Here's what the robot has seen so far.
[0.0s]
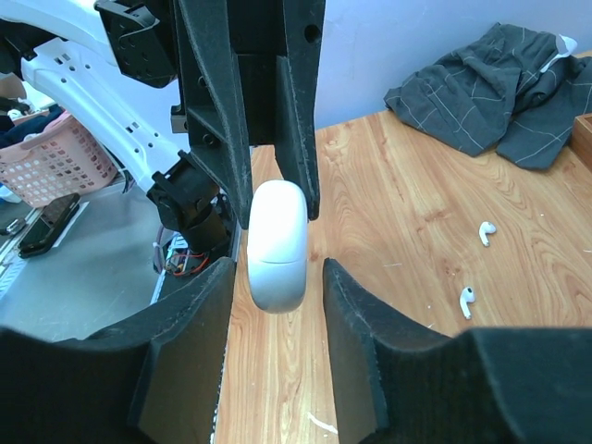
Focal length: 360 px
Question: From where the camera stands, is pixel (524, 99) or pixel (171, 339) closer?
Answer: Pixel (171, 339)

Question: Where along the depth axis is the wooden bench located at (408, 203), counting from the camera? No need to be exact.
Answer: 20 in

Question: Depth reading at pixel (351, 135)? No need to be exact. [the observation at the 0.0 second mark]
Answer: 27 in

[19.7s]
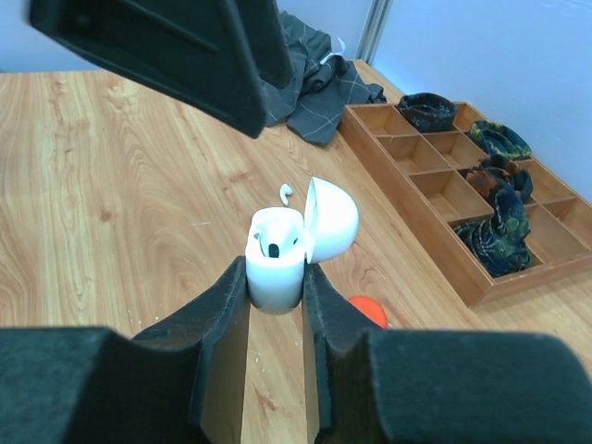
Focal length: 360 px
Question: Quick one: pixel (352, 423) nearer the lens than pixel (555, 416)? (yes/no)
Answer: No

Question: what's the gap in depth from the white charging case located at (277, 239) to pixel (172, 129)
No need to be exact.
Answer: 16 in

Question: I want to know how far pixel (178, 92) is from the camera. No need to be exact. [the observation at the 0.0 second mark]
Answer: 28 in

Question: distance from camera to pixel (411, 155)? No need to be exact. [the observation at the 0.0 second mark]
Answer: 23 in

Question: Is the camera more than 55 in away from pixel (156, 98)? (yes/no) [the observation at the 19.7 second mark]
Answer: No

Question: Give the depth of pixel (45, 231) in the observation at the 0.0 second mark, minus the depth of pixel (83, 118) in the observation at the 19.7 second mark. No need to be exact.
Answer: 9 in

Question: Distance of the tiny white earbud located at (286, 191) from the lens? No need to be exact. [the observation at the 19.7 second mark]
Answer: 18 in

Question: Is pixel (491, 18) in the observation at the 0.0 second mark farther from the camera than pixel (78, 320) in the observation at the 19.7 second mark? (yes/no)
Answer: Yes

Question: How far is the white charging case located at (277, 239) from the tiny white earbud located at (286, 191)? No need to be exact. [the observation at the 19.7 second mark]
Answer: 14 in

